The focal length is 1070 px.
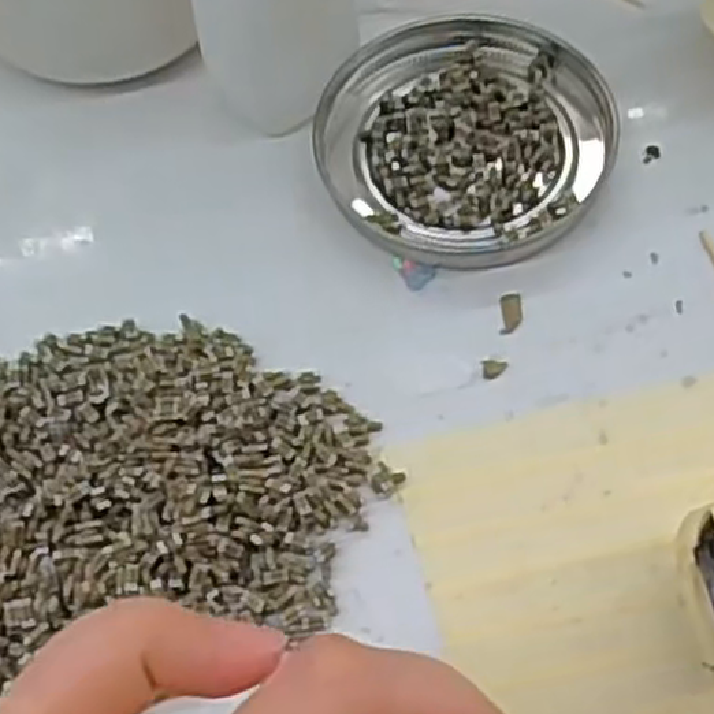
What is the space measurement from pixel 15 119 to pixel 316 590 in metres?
0.17

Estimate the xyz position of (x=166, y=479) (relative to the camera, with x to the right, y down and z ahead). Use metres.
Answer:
(-0.043, 0.028, 0.248)

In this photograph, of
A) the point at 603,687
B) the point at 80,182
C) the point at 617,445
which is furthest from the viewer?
the point at 80,182

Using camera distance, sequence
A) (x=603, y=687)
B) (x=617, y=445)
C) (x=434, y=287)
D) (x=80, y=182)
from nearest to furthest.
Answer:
(x=603, y=687) → (x=617, y=445) → (x=434, y=287) → (x=80, y=182)

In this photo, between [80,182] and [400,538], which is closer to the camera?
[400,538]

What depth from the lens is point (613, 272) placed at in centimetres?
27.1

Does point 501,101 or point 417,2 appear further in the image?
point 417,2

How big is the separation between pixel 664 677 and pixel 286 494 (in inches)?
3.61

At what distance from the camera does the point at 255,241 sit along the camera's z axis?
28.8 centimetres

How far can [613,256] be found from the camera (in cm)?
27.3

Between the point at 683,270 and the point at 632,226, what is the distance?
18 millimetres

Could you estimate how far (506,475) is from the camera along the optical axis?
0.25 meters

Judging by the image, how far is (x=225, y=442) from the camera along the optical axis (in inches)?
9.90

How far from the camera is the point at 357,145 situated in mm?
294

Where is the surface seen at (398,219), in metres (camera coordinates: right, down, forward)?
(0.011, -0.036, 0.282)

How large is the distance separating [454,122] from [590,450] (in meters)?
0.10

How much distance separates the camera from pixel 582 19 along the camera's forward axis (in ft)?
1.02

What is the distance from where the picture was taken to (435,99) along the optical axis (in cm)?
29.9

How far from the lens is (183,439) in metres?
0.25

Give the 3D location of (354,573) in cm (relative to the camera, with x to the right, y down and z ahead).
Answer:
(0.0, 4.9, 24.0)

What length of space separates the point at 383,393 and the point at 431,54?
10.7cm

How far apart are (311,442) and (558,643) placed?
0.07 meters

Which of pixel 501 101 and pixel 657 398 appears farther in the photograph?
pixel 501 101
